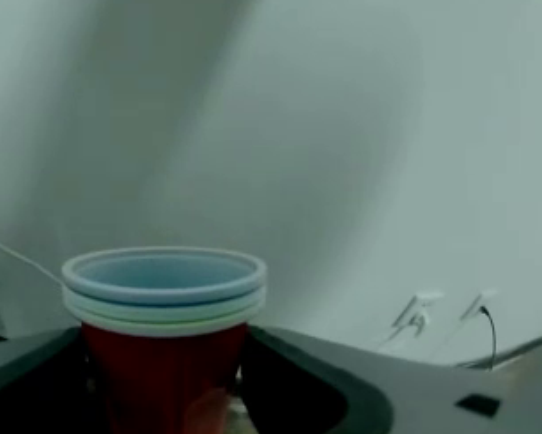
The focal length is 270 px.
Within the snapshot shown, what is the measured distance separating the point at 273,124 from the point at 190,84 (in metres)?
0.111

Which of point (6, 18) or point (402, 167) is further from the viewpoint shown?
point (402, 167)

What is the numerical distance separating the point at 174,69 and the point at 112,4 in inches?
4.04

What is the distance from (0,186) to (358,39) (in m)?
0.525

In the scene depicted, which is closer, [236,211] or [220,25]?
[220,25]

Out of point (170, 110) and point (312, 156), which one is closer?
point (170, 110)

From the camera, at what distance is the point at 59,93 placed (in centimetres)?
22.7

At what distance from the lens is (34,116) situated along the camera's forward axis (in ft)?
0.747

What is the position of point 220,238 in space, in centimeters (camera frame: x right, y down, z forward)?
(-7.2, 3.2, 39.1)

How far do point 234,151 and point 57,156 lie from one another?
9.25 inches

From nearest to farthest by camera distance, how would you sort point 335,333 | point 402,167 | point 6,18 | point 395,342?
point 6,18 < point 402,167 < point 335,333 < point 395,342

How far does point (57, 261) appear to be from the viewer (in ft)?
1.122

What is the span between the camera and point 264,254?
0.427m

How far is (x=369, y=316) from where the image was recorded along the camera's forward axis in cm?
59.3

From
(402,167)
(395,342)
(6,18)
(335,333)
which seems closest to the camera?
(6,18)

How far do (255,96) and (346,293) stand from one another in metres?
0.395

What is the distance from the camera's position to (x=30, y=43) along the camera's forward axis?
0.185 metres

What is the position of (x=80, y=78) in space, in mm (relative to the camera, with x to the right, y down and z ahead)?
(-206, -163, 228)

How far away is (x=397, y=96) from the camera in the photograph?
1.130ft

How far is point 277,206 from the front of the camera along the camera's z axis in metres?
0.385

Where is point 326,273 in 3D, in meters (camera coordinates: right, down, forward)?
(0.098, 0.097, 0.483)

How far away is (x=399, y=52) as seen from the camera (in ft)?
1.032

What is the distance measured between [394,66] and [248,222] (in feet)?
0.921
